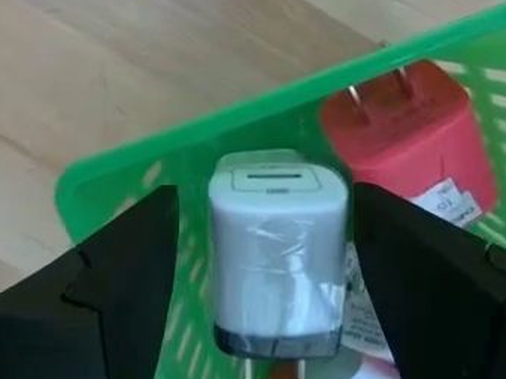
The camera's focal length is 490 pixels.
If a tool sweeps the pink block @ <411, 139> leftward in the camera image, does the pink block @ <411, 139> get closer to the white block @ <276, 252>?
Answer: Yes
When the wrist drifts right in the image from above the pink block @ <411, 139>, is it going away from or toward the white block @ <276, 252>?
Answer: Away from
